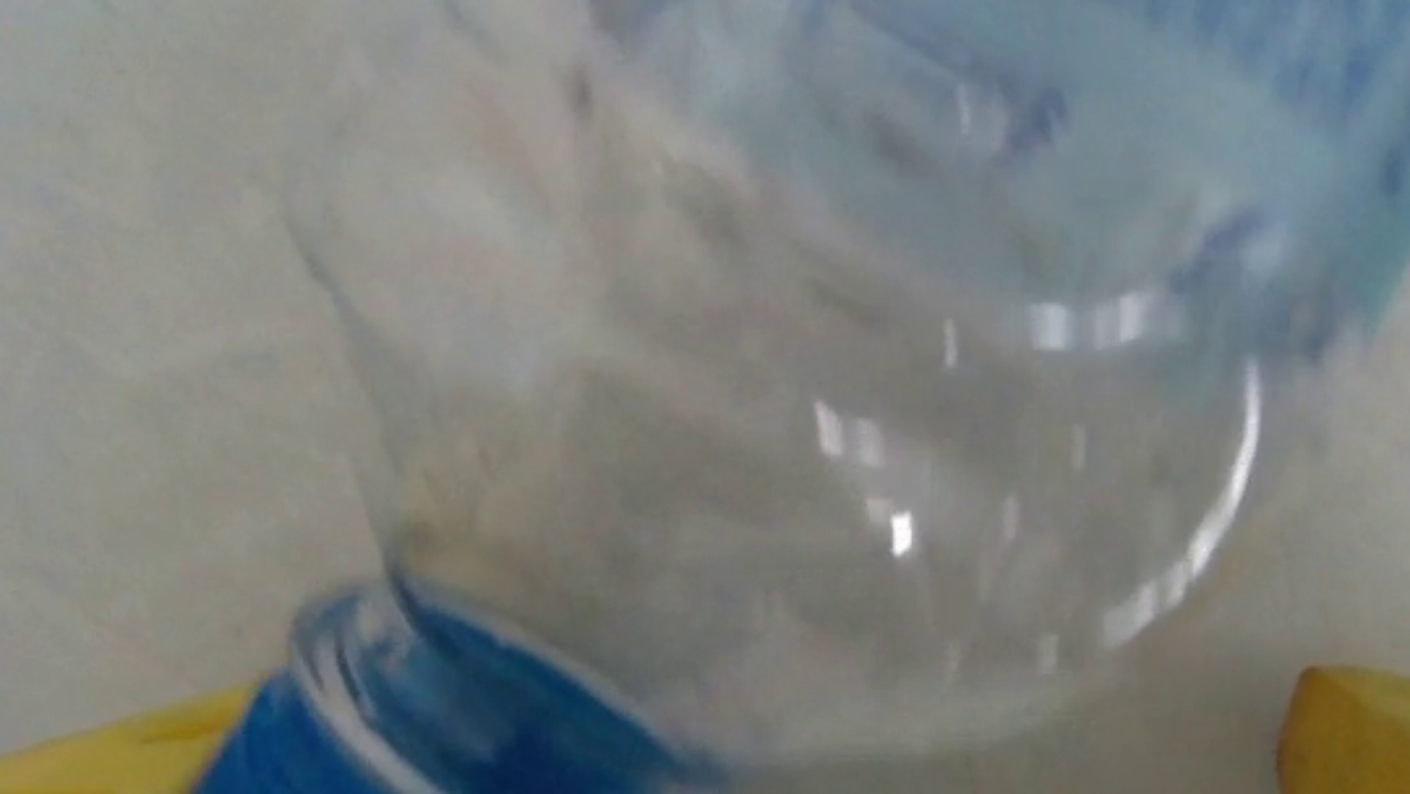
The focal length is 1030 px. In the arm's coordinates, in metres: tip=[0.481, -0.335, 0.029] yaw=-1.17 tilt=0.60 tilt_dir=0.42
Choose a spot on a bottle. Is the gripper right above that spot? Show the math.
Bottle: at (870, 131)
Where the gripper would land: (821, 730)
Offset right in the picture ≈ 0.005 m
Offset up in the picture ≈ 0.055 m
Picture right, in the arm's axes = (cos(yaw), sin(yaw)) = (cos(-1.17), sin(-1.17)) = (0.390, -0.921)
Picture up, in the arm's axes = (-sin(yaw), cos(yaw)) = (0.921, 0.390)
Move = offset right × picture right + offset up × picture up = 0.005 × (0.390, -0.921) + 0.055 × (0.921, 0.390) = (0.053, 0.017) m
Target = tip + move = (0.481, -0.335) + (0.053, 0.017) = (0.534, -0.318) m
Length of the move = √(0.053² + 0.017²) = 0.056 m
Lined up (within 0.02 m)? 0.056 ≥ 0.02, so no
